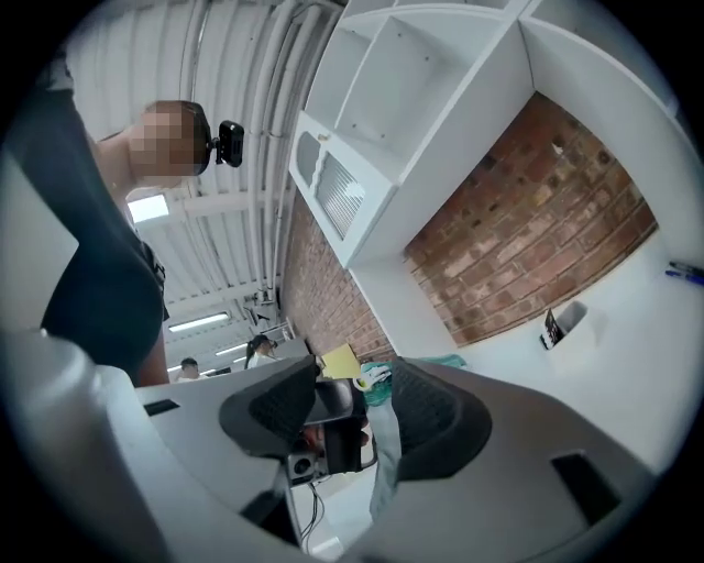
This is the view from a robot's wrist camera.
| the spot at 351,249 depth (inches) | 18.4 |
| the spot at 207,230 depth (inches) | 66.1 |
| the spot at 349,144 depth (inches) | 14.5 |
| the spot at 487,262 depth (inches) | 17.5 |
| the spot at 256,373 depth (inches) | 2.5 |
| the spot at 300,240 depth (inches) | 66.7 |
